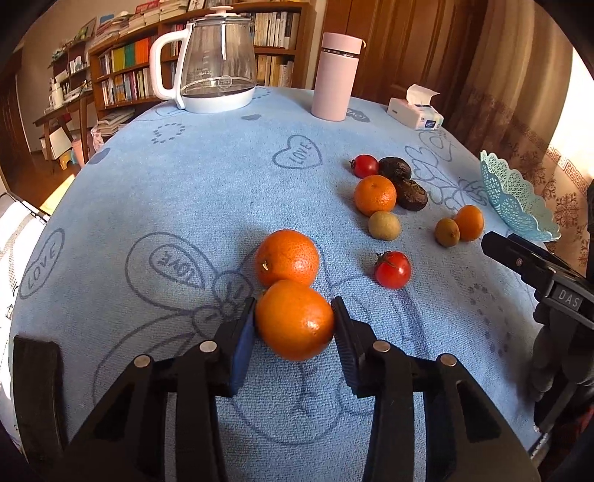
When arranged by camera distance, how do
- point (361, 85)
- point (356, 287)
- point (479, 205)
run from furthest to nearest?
1. point (361, 85)
2. point (479, 205)
3. point (356, 287)

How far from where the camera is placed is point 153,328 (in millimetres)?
113

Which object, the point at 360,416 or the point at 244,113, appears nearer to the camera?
the point at 360,416

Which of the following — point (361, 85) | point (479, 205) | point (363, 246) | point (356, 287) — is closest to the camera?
point (356, 287)

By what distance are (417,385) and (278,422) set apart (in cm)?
7.4

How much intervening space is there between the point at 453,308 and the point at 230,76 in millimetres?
439

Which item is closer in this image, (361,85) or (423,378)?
(423,378)

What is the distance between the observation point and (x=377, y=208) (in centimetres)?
18.8

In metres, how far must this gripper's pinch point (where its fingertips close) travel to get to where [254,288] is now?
0.03

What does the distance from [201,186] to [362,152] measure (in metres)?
0.21

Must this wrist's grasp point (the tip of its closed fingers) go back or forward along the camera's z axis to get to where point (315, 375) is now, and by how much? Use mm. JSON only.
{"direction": "back", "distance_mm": 20}

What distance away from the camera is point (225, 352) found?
7.4 centimetres

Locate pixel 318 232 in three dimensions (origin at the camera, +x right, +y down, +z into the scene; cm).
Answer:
(1.9, -1.0, 18.4)

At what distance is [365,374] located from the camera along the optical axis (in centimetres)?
6.7

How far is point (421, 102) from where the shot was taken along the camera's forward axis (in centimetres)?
41.3

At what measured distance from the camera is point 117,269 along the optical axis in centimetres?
13.0

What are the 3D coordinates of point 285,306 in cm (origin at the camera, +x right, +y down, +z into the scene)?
(-0.4, 2.8, 10.0)

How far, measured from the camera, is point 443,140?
414 mm

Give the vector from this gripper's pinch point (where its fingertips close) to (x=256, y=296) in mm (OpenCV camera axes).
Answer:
(-24, -2, 11)

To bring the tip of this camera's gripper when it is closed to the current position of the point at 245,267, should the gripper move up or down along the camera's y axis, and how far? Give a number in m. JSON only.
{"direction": "up", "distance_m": 0.019}

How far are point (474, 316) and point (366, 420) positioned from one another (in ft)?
0.42

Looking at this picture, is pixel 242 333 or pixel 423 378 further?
pixel 242 333

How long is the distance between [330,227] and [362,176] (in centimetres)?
9.4

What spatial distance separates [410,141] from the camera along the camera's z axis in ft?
1.16

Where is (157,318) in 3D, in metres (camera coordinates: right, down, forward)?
(-0.085, 0.046, 0.117)

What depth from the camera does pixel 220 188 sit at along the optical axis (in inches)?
7.93

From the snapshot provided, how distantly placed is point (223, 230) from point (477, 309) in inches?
9.06
